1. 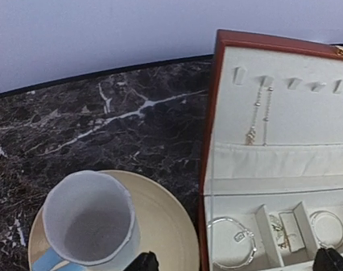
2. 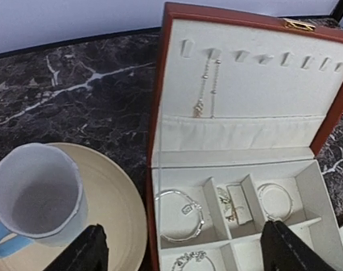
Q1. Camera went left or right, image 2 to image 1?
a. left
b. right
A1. a

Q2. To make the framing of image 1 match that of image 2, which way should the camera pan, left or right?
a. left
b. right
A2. b

